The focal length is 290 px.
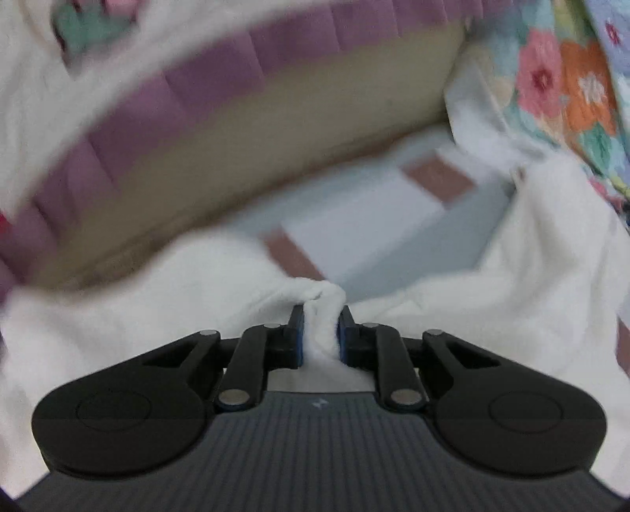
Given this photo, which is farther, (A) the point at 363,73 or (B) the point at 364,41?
(A) the point at 363,73

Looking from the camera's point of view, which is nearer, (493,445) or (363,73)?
(493,445)

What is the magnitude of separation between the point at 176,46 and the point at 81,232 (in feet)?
0.459

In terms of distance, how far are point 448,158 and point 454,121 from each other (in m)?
0.082

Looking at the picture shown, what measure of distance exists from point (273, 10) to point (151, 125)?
0.101 meters

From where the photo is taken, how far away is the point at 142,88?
0.413ft

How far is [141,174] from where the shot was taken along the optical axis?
165mm

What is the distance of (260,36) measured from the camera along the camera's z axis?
0.463 feet

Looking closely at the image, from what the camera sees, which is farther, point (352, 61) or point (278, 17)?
point (352, 61)

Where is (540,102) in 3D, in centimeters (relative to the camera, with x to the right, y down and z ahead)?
(35.0, -22.7, 31.8)

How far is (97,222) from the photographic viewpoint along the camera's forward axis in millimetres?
164

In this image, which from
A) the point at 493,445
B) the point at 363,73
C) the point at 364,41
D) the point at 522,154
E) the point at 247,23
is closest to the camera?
the point at 493,445

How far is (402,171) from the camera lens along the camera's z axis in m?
0.275

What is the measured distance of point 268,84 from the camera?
17.4 cm

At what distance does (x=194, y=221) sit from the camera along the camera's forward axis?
226mm

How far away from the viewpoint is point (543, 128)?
327 mm

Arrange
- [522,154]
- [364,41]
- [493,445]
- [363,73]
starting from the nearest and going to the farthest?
[493,445], [364,41], [363,73], [522,154]

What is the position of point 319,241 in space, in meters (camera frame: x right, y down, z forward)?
(0.002, -0.004, 0.220)

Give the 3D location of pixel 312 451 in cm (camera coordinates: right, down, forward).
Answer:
(-0.1, 3.9, 4.6)

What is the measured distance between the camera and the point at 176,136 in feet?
0.532

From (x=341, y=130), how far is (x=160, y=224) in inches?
7.02

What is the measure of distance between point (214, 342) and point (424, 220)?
0.661 feet

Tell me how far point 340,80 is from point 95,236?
225mm
